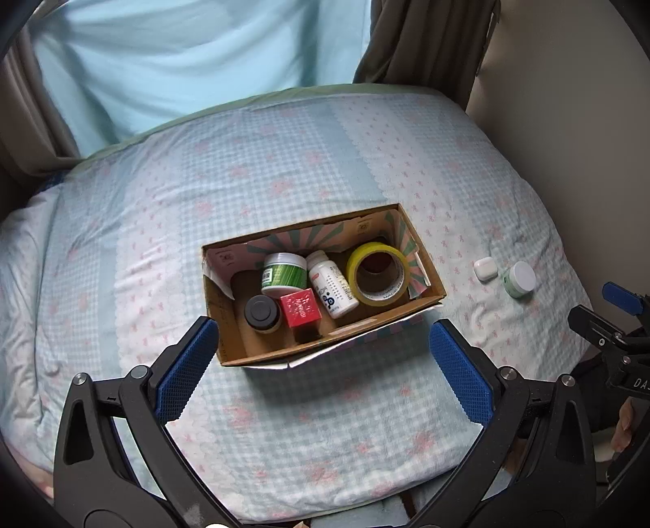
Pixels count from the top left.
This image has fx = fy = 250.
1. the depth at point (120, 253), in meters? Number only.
0.412
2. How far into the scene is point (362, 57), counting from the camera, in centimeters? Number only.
69.3
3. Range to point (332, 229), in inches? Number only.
14.9
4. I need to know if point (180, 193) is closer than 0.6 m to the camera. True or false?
true
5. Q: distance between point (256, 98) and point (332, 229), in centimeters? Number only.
56.2
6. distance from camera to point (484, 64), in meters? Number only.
0.637
